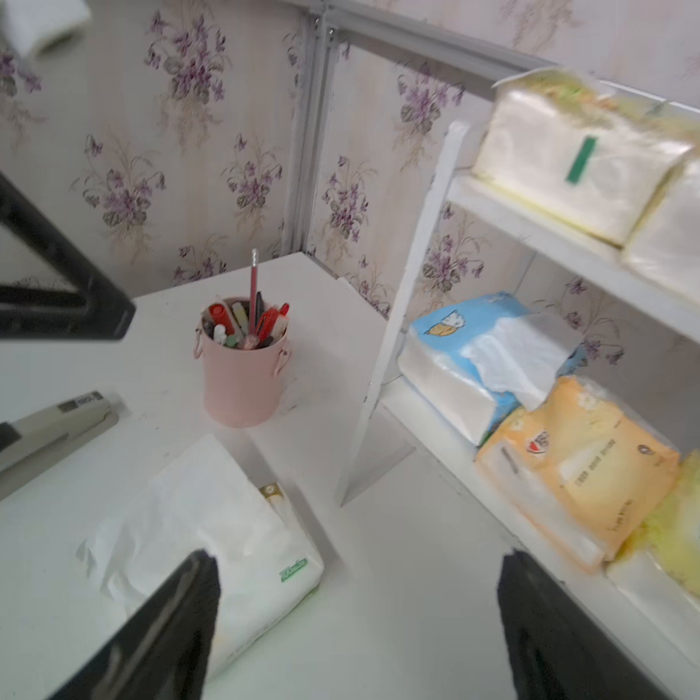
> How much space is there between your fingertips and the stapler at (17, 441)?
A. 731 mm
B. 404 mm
B
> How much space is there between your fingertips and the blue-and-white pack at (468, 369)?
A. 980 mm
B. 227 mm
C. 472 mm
B
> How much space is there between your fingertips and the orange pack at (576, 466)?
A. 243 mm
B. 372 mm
A
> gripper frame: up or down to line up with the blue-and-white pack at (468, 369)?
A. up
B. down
B
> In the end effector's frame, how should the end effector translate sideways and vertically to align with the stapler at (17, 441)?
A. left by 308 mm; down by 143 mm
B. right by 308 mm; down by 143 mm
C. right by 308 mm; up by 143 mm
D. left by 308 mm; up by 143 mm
A
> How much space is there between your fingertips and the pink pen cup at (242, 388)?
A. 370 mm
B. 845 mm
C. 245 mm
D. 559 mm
A
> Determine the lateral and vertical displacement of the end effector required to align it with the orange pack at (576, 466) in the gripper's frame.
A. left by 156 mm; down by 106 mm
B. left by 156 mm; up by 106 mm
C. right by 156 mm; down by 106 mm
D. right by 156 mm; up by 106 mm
C
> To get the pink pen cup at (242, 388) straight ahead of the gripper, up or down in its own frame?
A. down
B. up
A
